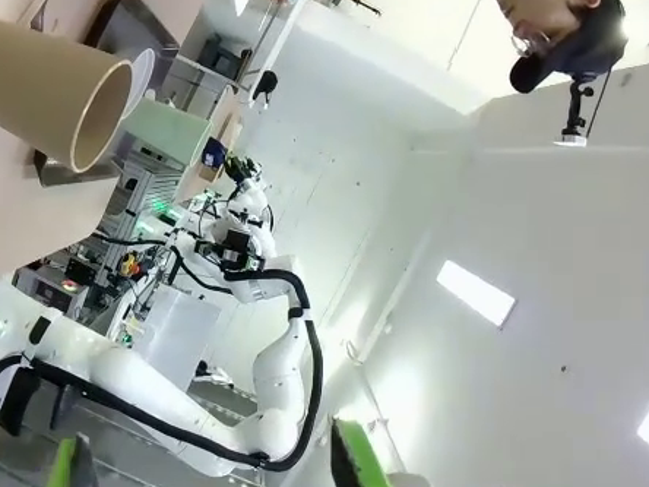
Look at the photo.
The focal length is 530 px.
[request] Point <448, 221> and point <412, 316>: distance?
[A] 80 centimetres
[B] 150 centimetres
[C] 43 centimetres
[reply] [A]
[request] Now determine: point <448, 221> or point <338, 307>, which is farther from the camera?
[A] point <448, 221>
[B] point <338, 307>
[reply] [B]
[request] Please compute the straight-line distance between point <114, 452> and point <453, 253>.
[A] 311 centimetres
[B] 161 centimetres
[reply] [A]
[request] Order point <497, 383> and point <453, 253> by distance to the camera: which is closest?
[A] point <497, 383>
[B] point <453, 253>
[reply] [A]
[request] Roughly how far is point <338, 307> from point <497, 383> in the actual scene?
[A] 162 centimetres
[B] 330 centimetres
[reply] [B]
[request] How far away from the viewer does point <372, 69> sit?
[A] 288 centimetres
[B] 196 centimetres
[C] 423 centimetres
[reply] [C]
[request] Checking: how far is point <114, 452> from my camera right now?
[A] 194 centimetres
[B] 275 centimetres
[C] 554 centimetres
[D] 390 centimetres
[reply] [D]
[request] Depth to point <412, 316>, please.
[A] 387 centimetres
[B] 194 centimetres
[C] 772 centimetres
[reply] [A]
